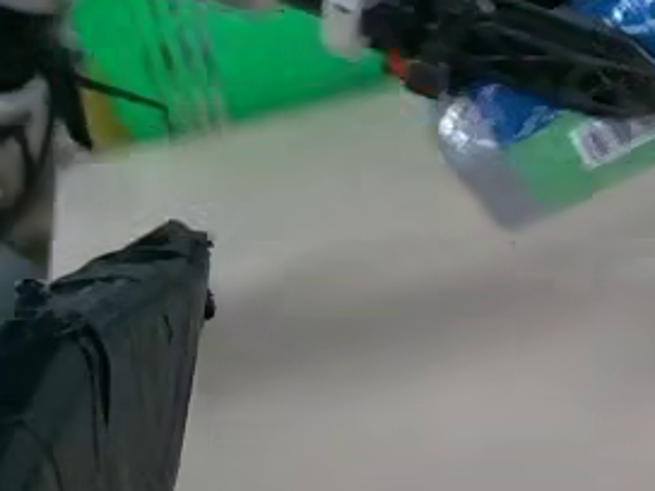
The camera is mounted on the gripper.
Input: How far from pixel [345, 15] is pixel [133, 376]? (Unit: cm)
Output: Just about 24.4cm.
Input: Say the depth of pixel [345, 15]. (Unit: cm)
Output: That's 30.7cm.
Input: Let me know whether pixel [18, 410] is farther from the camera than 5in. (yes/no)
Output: No
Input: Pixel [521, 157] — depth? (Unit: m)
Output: It's 0.320m away.
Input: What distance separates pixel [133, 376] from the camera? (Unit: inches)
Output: 3.1in or so.
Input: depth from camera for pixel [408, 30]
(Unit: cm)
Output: It's 30.4cm away.
